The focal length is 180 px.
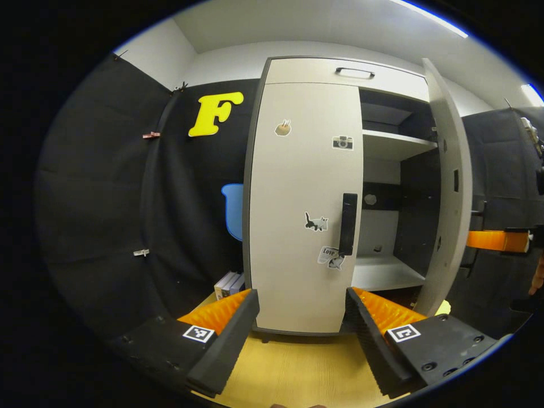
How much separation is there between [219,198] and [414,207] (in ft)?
2.735

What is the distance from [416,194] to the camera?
47.2 centimetres

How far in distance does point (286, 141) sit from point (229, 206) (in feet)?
1.791

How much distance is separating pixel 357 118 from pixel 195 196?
2.662 feet

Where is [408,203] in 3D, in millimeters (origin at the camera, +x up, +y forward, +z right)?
(3, 537, 503)

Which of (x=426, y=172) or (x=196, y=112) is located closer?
(x=426, y=172)

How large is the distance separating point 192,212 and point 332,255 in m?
0.747

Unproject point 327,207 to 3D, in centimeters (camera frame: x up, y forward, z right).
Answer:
(-0.8, 38.4, 12.2)

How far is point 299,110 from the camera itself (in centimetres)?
38.9

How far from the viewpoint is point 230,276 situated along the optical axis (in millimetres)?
689

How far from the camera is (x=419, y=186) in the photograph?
1.485 ft

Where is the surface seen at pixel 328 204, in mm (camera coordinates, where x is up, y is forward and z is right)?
(-2, 383, 123)

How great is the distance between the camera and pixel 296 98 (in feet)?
1.279

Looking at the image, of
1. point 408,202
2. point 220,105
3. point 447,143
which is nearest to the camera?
point 447,143

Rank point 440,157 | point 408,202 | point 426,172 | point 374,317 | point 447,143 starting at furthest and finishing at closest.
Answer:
point 408,202 > point 426,172 > point 440,157 > point 447,143 > point 374,317

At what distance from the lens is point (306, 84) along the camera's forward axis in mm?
383

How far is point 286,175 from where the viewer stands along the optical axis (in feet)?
1.318

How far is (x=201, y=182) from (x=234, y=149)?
249mm

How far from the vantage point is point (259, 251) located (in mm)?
426

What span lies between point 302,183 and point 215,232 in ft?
2.067

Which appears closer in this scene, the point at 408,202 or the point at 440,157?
the point at 440,157

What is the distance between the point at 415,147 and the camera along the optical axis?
39.4 centimetres

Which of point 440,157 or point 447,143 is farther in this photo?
point 440,157
